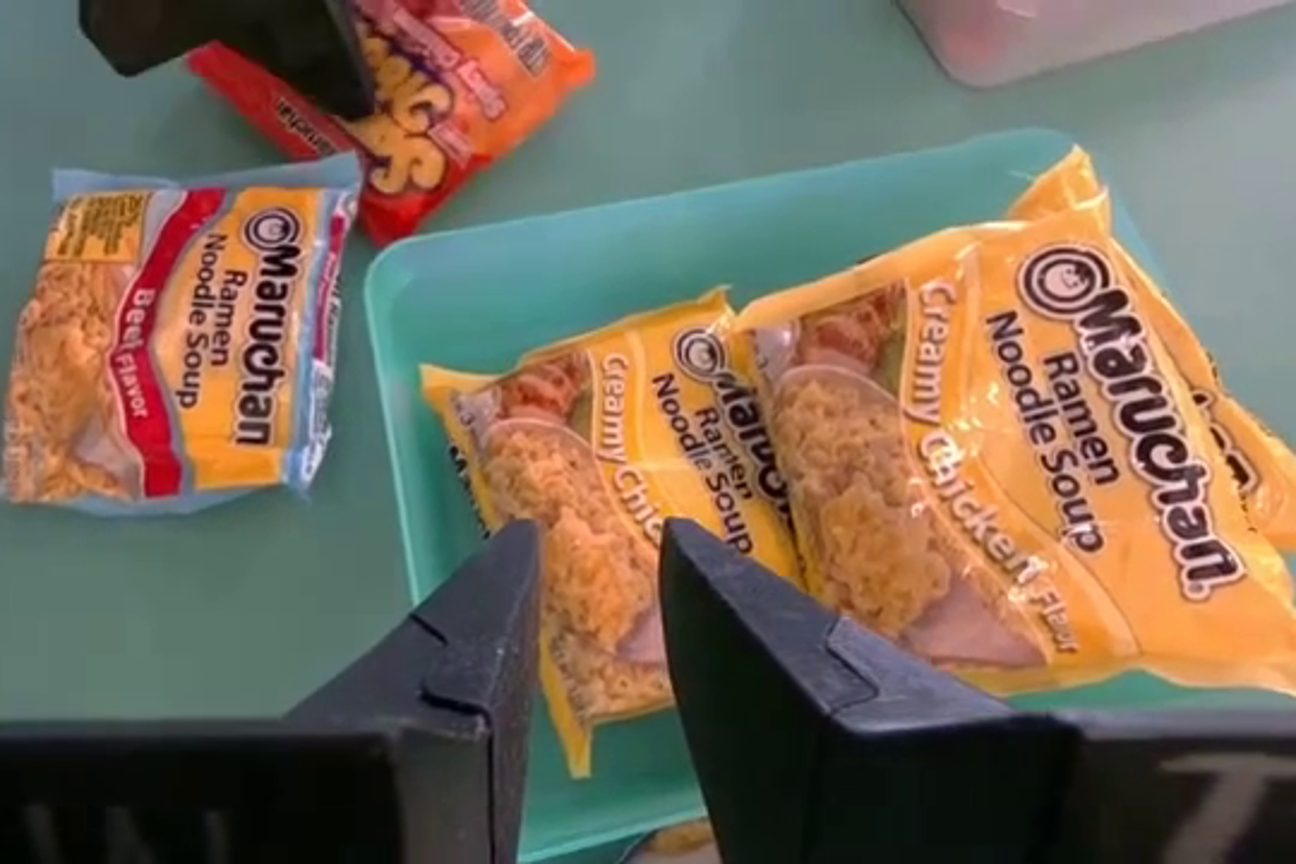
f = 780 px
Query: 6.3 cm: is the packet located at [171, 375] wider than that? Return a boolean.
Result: true
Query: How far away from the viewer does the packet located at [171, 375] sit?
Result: Roughly 0.279 m.
